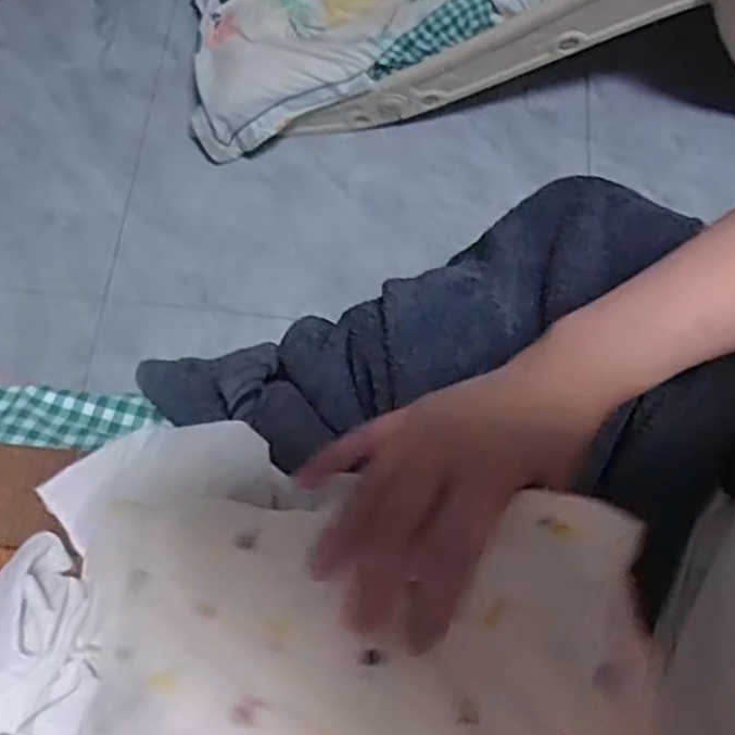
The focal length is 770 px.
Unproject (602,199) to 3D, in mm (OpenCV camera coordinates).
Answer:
(216, -157, 709)

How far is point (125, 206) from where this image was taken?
125.2 centimetres

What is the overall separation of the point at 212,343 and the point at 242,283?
4.29 inches

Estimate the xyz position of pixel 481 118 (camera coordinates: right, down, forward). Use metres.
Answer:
(0.202, -0.447, 1.352)

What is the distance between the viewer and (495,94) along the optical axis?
1.291m

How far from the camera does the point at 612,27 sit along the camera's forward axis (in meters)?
1.121

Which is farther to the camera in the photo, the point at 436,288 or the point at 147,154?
the point at 147,154

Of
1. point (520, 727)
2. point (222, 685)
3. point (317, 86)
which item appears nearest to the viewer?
point (520, 727)

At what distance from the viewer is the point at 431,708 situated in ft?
1.086

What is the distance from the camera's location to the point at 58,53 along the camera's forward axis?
4.423 ft

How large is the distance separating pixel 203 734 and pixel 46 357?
3.139ft

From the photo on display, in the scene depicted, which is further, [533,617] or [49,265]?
[49,265]

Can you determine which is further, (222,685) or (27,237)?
(27,237)

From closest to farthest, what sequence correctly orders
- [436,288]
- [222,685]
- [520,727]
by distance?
1. [520,727]
2. [222,685]
3. [436,288]

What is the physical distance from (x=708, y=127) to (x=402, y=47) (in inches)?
23.56

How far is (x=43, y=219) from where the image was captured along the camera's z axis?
49.05 inches

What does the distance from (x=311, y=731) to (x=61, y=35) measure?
4.581 feet

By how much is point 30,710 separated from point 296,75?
97.7 centimetres

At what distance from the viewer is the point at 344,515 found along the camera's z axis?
37.8 cm

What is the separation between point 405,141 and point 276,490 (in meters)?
0.923

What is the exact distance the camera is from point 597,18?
1.106 m

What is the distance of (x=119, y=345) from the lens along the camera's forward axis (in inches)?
47.52

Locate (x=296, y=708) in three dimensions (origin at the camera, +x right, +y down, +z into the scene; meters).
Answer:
(-0.032, 0.153, 0.355)
